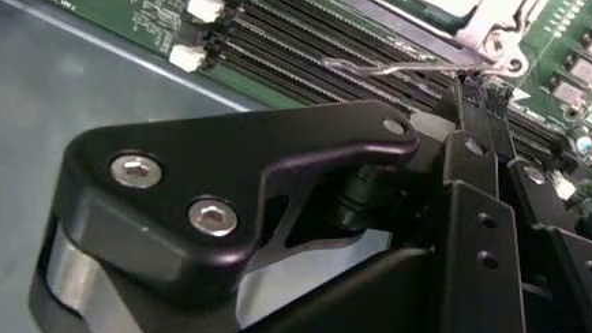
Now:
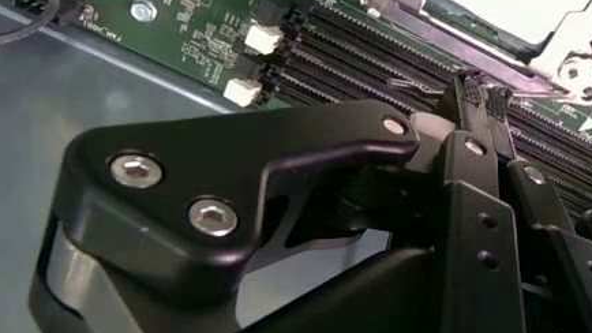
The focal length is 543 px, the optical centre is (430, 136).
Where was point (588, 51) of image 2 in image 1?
[512, 24]
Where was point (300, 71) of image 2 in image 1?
[245, 41]
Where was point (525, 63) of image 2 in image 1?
[453, 35]
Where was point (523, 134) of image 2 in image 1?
hidden
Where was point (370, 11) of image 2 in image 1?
out of view
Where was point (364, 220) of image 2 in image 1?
on the gripper
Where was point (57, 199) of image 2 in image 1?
on the gripper
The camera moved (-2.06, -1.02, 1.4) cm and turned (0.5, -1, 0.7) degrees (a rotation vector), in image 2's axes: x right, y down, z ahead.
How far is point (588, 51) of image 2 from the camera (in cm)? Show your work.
Match in image 1: (512, 24)
Lens distortion: small
With the camera's turn undone = (512, 24) rotated by (-0.5, 1, -0.7) degrees = (520, 28)
Shift in x = 520 - 588 = -68 px
Pixels from centre = 520 - 430 = 90 px
Depth = (focal length * move right - pixels from centre * move ahead) / shift = (543 * (-2.06) - 90 * 1.4) / (-68) = (-1118.58 - 126) / (-68) = -1244.58 / (-68) = 18.3 cm
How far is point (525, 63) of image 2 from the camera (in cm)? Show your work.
Match in image 1: (453, 35)
Lens distortion: small
With the camera's turn undone = (453, 35) rotated by (-0.5, 1, -0.7) degrees = (461, 39)
Shift in x = 461 - 525 = -64 px
Pixels from centre = 461 - 430 = 31 px
Depth = (focal length * move right - pixels from centre * move ahead) / shift = (543 * (-2.06) - 31 * 1.4) / (-64) = (-1118.58 - 43.4) / (-64) = -1161.98 / (-64) = 18.2 cm
